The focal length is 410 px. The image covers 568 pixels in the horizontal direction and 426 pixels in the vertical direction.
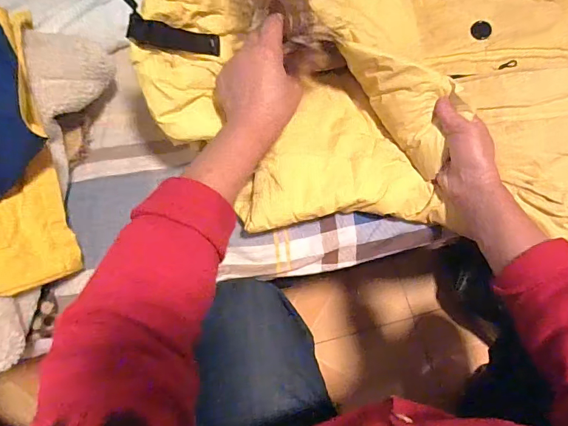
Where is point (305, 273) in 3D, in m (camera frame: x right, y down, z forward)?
(0.029, 0.074, 0.499)

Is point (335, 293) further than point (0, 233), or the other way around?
point (335, 293)

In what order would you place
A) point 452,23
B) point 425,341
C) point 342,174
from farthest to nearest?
point 425,341 > point 452,23 > point 342,174

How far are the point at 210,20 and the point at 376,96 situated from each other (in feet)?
0.652

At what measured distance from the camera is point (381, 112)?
477 mm

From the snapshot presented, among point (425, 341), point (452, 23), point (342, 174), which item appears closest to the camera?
point (342, 174)

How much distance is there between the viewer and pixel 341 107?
499 mm

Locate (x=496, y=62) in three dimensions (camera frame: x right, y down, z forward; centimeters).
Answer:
(27.1, -19.2, 49.3)

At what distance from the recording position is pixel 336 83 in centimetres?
51.1

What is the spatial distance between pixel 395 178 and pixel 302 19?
0.641ft

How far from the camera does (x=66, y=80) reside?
49.2 centimetres

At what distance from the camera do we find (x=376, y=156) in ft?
1.543

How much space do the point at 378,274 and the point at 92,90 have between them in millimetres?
656

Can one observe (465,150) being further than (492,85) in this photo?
No

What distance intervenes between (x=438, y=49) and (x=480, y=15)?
0.075m

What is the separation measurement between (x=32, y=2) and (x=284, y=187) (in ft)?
1.665

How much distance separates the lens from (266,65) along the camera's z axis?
39.0cm

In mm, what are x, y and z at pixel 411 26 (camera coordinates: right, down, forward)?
(169, -244, 520)

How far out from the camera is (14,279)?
0.423m

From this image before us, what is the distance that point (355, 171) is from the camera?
0.462 metres

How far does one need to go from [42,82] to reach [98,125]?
0.360ft

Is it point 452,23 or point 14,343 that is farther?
point 452,23

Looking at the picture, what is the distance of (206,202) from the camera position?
34.1cm
